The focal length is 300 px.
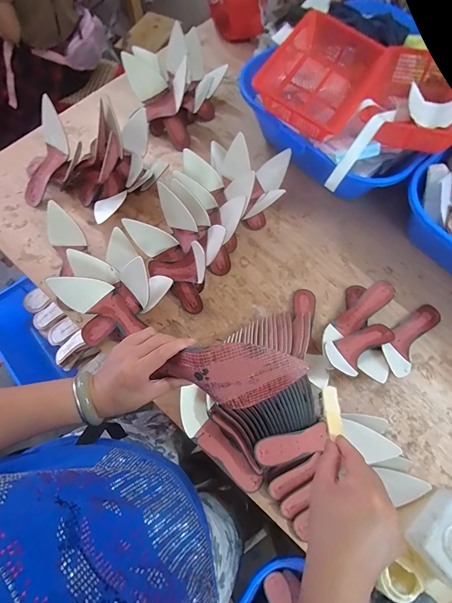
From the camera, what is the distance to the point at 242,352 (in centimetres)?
34.6

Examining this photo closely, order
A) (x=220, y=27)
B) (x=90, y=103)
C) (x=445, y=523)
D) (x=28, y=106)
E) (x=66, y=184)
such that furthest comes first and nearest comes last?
1. (x=28, y=106)
2. (x=220, y=27)
3. (x=90, y=103)
4. (x=66, y=184)
5. (x=445, y=523)

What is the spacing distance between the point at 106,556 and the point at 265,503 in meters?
0.46

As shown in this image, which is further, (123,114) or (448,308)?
(123,114)

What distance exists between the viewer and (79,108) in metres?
0.99

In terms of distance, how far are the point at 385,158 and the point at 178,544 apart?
2.870ft

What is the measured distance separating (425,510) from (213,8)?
156.5 cm

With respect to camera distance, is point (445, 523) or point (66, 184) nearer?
point (445, 523)

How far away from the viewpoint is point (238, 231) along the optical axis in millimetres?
823

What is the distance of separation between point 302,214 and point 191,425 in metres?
0.62

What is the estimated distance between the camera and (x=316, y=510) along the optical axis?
0.29 m

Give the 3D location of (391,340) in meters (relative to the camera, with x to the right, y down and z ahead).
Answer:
(0.386, 0.091, 0.693)

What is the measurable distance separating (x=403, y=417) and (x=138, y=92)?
112.2 cm

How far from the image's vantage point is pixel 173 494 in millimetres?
333

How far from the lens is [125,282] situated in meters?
0.67

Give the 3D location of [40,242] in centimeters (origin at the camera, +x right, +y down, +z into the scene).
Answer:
(-48.9, -15.6, 80.0)

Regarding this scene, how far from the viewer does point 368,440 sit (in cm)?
56.9

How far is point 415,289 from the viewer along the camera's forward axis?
76.6 centimetres

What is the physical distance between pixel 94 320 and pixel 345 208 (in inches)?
28.92

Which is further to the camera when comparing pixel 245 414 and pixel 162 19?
pixel 162 19

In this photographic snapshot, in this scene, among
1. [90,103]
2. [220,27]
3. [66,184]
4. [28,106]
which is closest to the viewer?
[66,184]

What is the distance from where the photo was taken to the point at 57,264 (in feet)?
2.55

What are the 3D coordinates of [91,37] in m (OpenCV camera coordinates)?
(-0.542, -1.062, 1.230)
